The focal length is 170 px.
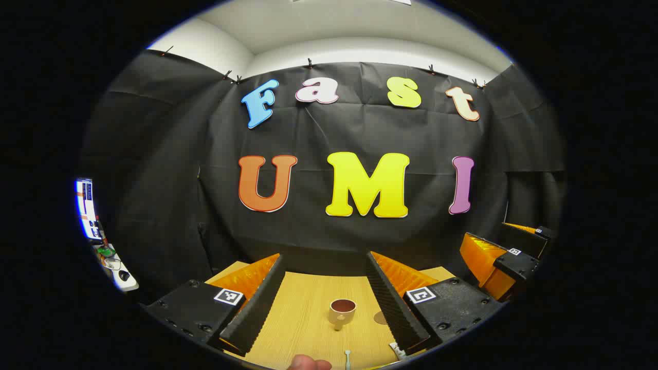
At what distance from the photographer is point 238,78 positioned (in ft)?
2.466

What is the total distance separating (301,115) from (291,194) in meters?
0.405

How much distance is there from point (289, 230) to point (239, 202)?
0.895 feet

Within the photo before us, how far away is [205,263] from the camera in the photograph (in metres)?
0.570

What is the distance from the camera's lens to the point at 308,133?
0.662 metres

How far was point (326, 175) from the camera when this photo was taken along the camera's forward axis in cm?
63.7

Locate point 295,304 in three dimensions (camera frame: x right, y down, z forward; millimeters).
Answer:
(-104, 428, 399)

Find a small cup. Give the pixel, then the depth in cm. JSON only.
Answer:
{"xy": [342, 313], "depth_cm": 29.4}

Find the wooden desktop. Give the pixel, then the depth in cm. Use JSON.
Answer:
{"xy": [303, 308], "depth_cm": 38.3}

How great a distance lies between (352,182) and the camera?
0.622 meters

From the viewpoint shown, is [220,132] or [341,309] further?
[220,132]

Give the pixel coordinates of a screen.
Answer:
[87, 207]

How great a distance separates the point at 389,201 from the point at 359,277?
1.297 ft

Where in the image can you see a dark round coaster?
[380, 317]

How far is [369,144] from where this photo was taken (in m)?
0.622

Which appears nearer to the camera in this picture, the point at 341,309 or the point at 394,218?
the point at 341,309

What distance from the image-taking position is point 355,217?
0.615m

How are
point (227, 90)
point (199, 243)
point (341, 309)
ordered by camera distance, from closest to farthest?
point (341, 309) < point (199, 243) < point (227, 90)

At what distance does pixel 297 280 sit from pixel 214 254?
17.90 inches

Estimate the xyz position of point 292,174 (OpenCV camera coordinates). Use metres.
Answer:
(-0.144, -0.064, 0.652)

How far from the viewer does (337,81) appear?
2.197ft
